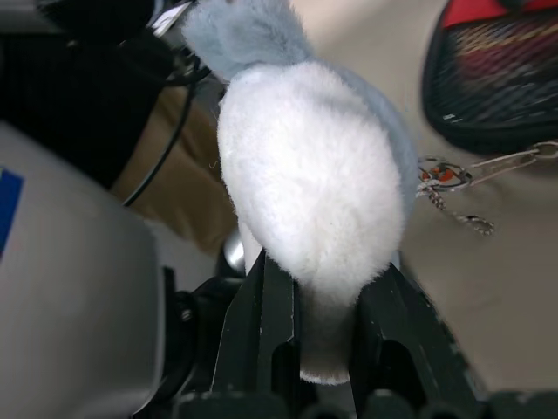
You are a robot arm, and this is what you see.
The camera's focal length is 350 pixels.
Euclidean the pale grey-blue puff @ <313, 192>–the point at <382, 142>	0.015 m
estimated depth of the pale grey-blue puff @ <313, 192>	0.064 m
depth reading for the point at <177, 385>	0.211 m
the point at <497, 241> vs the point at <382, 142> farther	the point at <497, 241>
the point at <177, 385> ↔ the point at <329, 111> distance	0.205 m
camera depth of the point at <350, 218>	0.062 m
